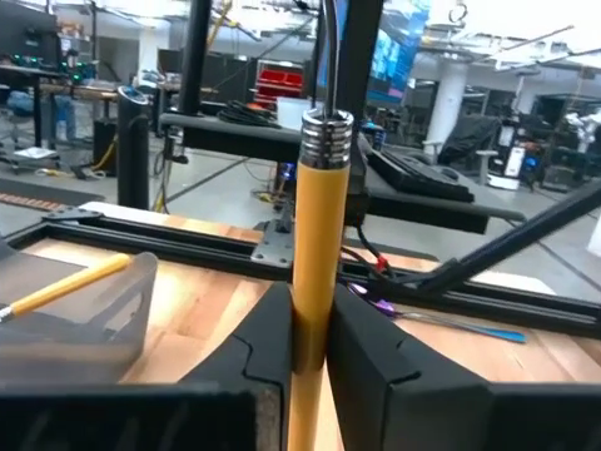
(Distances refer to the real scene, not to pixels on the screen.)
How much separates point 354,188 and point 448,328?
19.1cm

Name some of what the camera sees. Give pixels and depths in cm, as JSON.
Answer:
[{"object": "orange-handled spoon", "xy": [312, 271], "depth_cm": 9.0}]

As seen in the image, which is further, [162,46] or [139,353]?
[162,46]

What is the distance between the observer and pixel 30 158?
12.205 feet

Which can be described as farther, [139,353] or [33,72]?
[33,72]

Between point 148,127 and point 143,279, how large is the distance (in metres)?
1.58

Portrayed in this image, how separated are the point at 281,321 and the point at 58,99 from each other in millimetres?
5039

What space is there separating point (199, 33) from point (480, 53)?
184.24 inches

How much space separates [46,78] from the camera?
3597mm

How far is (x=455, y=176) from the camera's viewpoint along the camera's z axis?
101.5 cm

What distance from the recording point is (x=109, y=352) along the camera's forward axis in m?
0.27

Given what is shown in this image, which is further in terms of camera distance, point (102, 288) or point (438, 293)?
point (438, 293)

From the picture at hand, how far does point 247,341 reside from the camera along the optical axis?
7.1 centimetres

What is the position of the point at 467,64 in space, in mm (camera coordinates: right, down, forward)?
(1818, -1762, 4582)

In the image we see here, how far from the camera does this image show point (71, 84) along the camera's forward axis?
387.0cm

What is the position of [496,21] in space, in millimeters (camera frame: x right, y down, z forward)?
(2135, -2230, 4601)

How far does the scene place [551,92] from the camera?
4.90m

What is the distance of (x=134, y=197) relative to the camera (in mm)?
1749
